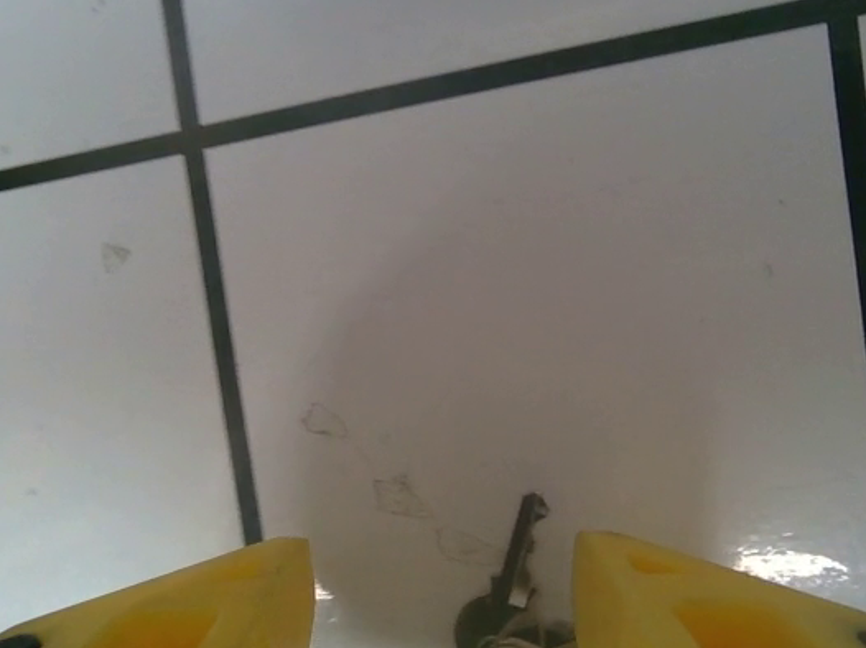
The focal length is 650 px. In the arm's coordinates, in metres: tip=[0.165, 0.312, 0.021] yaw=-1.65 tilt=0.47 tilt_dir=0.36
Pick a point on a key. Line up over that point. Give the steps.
Key: pixel (512, 586)
Spot straight below the gripper: (457, 539)
Gap right in the image ~ 0.010 m
Gap up in the image ~ -0.007 m
Image right, in the arm's axes = (cos(yaw), sin(yaw)) = (cos(-1.65), sin(-1.65)) = (-0.079, -0.997)
Image up, in the arm's axes = (-sin(yaw), cos(yaw)) = (0.997, -0.079)
Move = gap right * image right + gap up * image up = 0.010 * (-0.079, -0.997) + (-0.007) * (0.997, -0.079) = (-0.008, -0.009) m
Target = tip + move = (0.165, 0.312) + (-0.008, -0.009) = (0.157, 0.303) m
Distance to move = sqrt((-0.008)**2 + (-0.009)**2) = 0.012 m
Lined up to begin with (within 0.02 m)? 0.012 < 0.02, so yes
